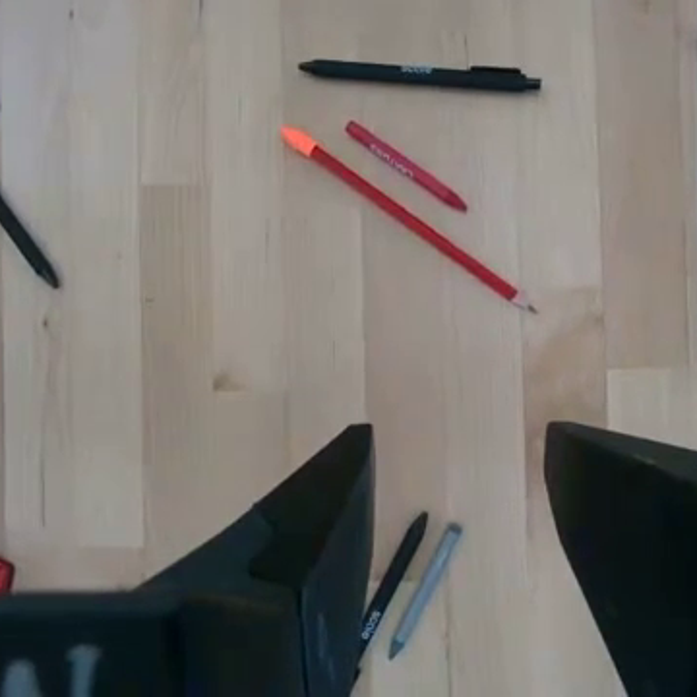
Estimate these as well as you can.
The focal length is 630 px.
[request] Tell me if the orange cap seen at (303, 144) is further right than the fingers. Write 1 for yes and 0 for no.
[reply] 0
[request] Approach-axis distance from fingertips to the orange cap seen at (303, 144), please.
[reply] Around 30.3 centimetres to go.
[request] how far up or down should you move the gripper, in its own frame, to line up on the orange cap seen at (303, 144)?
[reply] Move the gripper 3.6 centimetres up.
